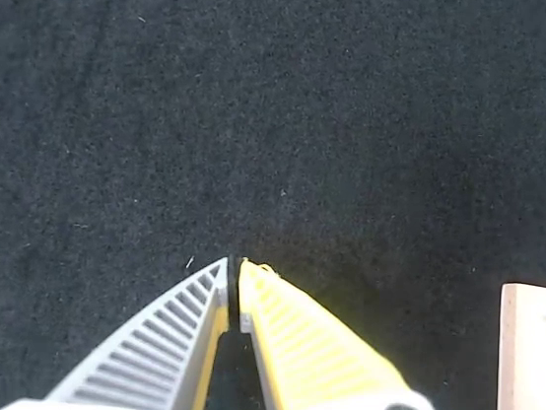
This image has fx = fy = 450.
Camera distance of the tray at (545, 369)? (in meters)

The tray at (545, 369) has a depth from the camera of 0.159 m.

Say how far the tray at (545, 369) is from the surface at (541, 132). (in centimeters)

The tray at (545, 369) and the surface at (541, 132) sit about 9.3 cm from each other.

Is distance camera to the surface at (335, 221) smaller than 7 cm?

no

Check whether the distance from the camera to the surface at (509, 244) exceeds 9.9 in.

no

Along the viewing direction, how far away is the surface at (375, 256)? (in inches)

Along the camera's viewing axis, the surface at (375, 256) is 6.5 in out.

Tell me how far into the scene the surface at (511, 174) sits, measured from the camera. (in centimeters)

The range from the camera to the surface at (511, 174) is 18.1 cm.

